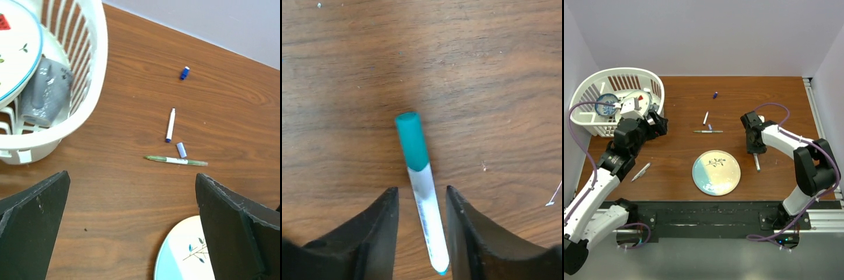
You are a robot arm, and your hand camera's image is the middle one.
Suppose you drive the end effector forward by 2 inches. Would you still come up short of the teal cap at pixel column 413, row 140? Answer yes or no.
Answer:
no
